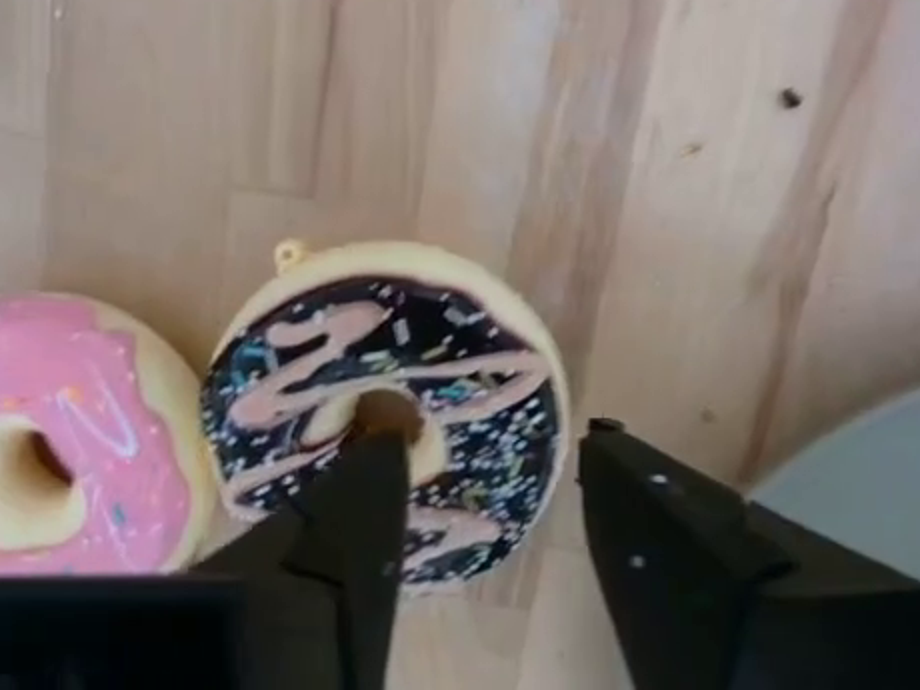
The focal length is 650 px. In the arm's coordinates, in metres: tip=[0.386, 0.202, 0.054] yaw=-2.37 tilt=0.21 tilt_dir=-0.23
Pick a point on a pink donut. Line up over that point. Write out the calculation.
Pink donut: at (39, 379)
Spot straight below the gripper: (496, 398)
Gap right in the picture ~ -0.100 m
Gap up in the picture ~ 0.001 m
Picture right, in the arm's axes = (cos(yaw), sin(yaw)) = (cos(-2.37), sin(-2.37)) = (-0.717, -0.697)
Picture up, in the arm's axes = (-sin(yaw), cos(yaw)) = (0.697, -0.717)
Move = gap right * picture right + gap up * picture up = -0.100 * (-0.717, -0.697) + 0.001 * (0.697, -0.717) = (0.072, 0.069) m
Goal = tip + move = (0.386, 0.202) + (0.072, 0.069) = (0.458, 0.271) m
Distance to move = sqrt(0.072**2 + 0.069**2) = 0.100 m
Lined up already (within 0.02 m)? 0.100 >= 0.02, so no
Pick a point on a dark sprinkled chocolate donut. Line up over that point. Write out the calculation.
Dark sprinkled chocolate donut: at (373, 333)
Spot straight below the gripper: (496, 398)
Gap right in the picture ~ -0.025 m
Gap up in the picture ~ 0.013 m
Picture right, in the arm's axes = (cos(yaw), sin(yaw)) = (cos(-2.37), sin(-2.37)) = (-0.717, -0.697)
Picture up, in the arm's axes = (-sin(yaw), cos(yaw)) = (0.697, -0.717)
Move = gap right * picture right + gap up * picture up = -0.025 * (-0.717, -0.697) + 0.013 * (0.697, -0.717) = (0.027, 0.008) m
Goal = tip + move = (0.386, 0.202) + (0.027, 0.008) = (0.413, 0.210) m
Distance to move = sqrt(0.027**2 + 0.008**2) = 0.028 m
Lined up already (within 0.02 m)? 0.028 >= 0.02, so no
